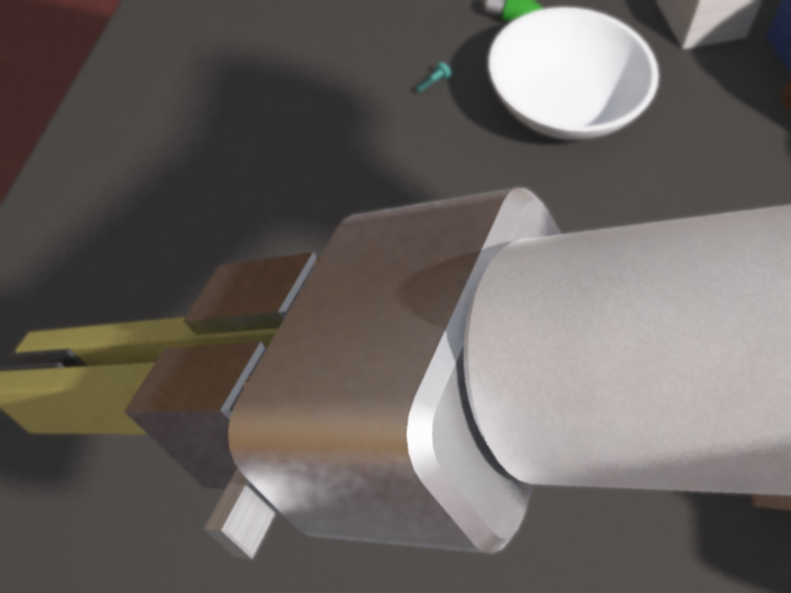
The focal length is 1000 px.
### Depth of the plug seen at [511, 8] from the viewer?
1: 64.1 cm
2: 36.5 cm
1: 64.1 cm

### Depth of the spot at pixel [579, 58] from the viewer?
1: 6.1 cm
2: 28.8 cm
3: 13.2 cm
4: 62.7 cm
4: 62.7 cm

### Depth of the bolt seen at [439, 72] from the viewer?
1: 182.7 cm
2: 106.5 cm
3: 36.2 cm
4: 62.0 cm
4: 62.0 cm

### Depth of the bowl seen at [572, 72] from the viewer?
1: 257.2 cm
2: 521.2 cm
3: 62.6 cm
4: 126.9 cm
3: 62.6 cm

